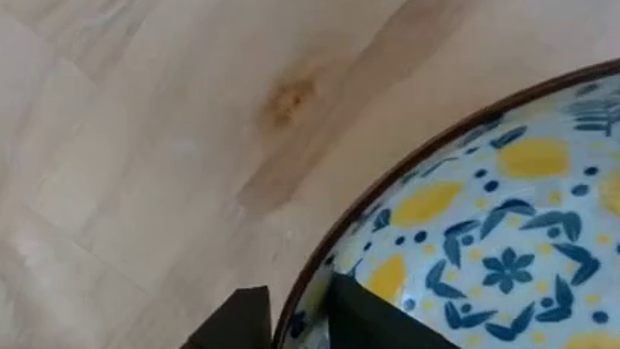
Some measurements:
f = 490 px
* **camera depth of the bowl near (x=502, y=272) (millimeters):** 132
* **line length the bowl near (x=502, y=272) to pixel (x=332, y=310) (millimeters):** 58
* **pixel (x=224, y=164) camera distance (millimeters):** 130
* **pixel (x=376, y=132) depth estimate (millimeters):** 127
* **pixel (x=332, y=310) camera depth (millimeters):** 96
